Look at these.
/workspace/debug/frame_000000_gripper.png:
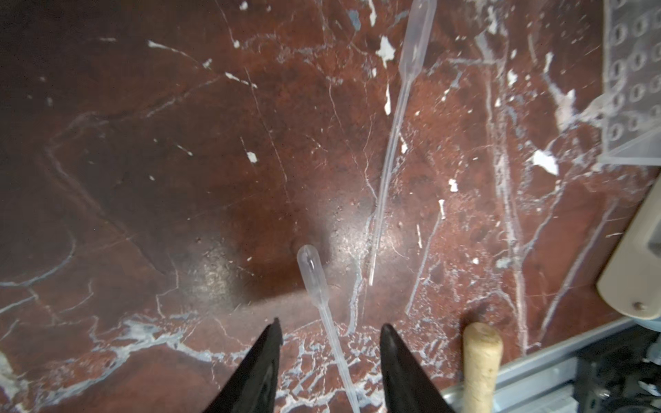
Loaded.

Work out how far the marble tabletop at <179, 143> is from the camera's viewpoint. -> 10.3 centimeters
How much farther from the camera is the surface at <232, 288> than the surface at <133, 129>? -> 2.4 centimeters
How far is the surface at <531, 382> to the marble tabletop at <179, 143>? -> 31.3 centimeters
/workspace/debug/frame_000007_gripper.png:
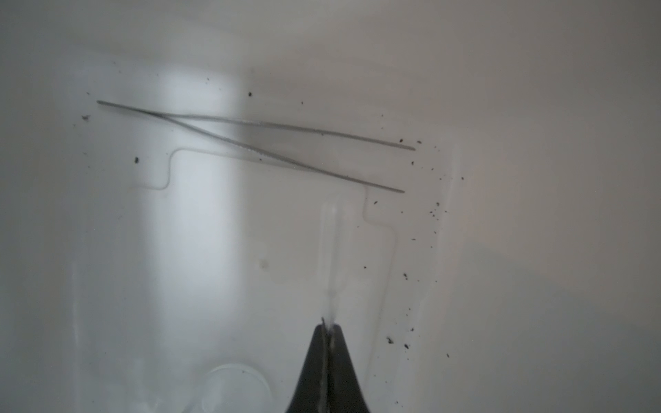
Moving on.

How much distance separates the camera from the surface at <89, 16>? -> 9.7 centimeters
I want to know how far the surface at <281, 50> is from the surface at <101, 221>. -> 11.6 centimeters
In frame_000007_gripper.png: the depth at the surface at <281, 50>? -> 10.4 centimeters
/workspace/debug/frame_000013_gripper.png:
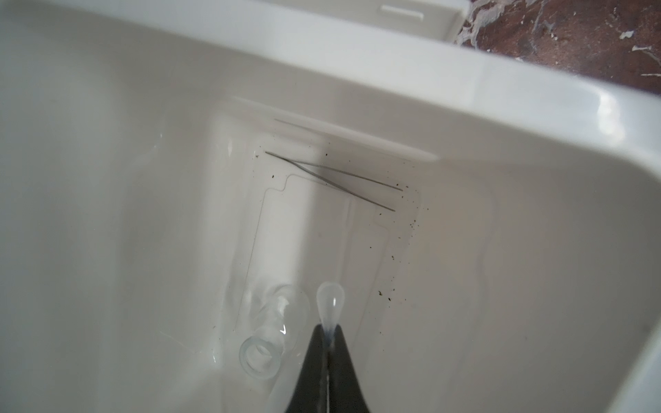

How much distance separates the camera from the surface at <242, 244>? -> 26.2 centimeters
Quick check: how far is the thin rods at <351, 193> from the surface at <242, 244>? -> 13.5 centimeters
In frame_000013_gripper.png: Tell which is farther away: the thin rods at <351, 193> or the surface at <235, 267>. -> The surface at <235, 267>
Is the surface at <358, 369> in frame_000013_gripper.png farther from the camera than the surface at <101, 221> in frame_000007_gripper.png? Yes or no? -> Yes
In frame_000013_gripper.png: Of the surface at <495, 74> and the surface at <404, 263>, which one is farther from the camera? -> The surface at <404, 263>
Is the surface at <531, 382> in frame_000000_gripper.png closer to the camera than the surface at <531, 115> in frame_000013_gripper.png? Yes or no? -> No
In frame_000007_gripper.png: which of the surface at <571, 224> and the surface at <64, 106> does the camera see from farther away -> The surface at <571, 224>
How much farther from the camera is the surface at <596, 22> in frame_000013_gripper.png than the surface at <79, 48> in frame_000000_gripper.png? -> 9.4 centimeters
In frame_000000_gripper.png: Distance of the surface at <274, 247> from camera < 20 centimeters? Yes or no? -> Yes
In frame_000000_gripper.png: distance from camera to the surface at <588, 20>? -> 14.3 centimeters
